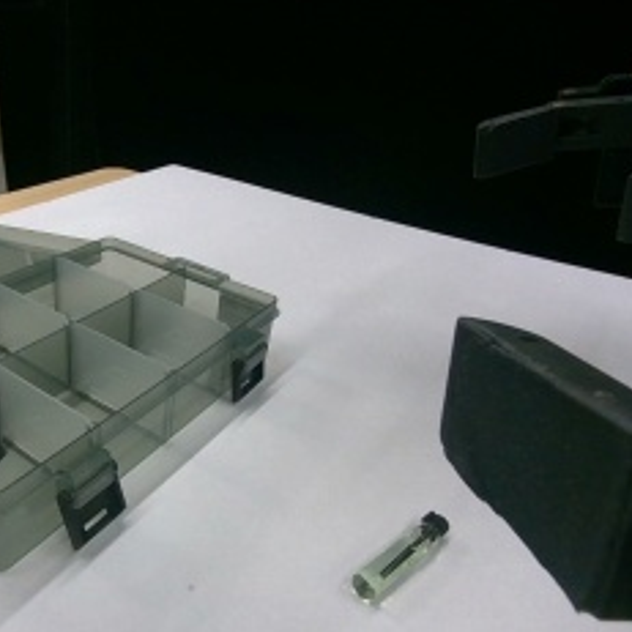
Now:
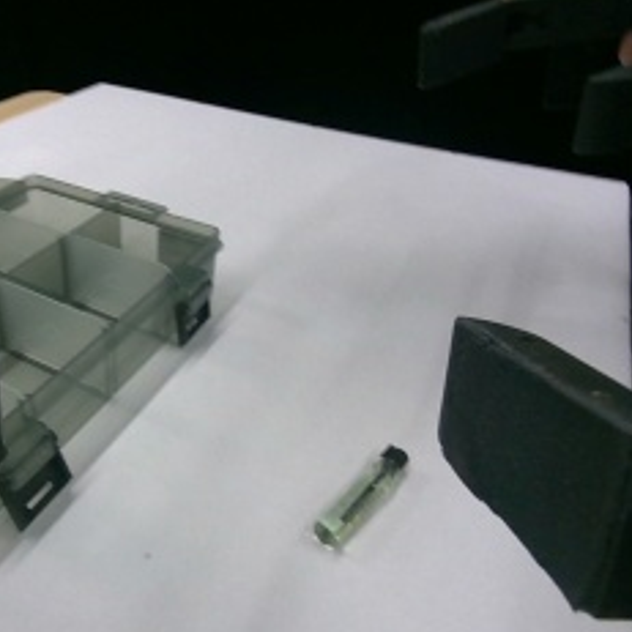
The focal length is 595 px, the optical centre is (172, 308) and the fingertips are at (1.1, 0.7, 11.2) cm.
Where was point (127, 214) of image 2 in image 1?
[192, 279]
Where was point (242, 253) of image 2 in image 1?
[296, 324]
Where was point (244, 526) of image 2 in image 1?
[285, 571]
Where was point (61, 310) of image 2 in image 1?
[127, 354]
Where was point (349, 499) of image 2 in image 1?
[388, 557]
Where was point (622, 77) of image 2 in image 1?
out of view
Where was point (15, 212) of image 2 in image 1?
[91, 267]
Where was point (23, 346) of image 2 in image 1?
[88, 386]
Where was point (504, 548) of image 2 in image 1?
[538, 616]
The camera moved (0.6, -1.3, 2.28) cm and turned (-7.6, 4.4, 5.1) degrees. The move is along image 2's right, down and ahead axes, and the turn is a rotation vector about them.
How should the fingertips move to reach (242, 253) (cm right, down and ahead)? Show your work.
Same point in image 1: (296, 324)
Lens distortion: small
Without the rotation = (296, 324) rotated by (7.6, -4.4, -5.1) degrees = (247, 236)
Parallax in y = 236 - 253 = -17 px
Pixels from centre = 236 - 308 = -72 px
Depth = (focal length · move down - pixels from centre · move ahead) / parallax = (595 · (-1.3) - (-72) · 2.28) / (-17) = (-773.5 - (-164.16)) / (-17) = -609.34 / (-17) = 35.8 cm
Right of the camera = (x - centre x) · depth / focal length = (242 - 172) · 35.8 / 595 = 4.2 cm
Down from the camera = (y - centre y) · depth / focal length = (253 - 308) · 35.8 / 595 = -3.3 cm
Offset = (right, down, depth) - fingertips = (4.2, -3.3, 35.8) - (1.1, 0.7, 11.2) = (3.1, -4.0, 24.6) cm
Between the fingers? no
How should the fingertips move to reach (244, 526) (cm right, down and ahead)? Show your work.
Same point in image 1: (285, 571)
Lens distortion: small
Without the rotation = (285, 571) rotated by (7.6, -4.4, -5.1) degrees = (252, 471)
Parallax in y = 471 - 526 = -55 px
Pixels from centre = 471 - 308 = 163 px
Depth = (focal length · move down - pixels from centre · move ahead) / parallax = (595 · (-1.3) - 163 · 2.28) / (-55) = (-773.5 - 371.64) / (-55) = -1145.14 / (-55) = 20.8 cm
Right of the camera = (x - centre x) · depth / focal length = (244 - 172) · 20.8 / 595 = 2.5 cm
Down from the camera = (y - centre y) · depth / focal length = (526 - 308) · 20.8 / 595 = 7.6 cm
Offset = (right, down, depth) - fingertips = (2.5, 7.6, 20.8) - (1.1, 0.7, 11.2) = (1.4, 6.9, 9.6) cm
Between the fingers? no
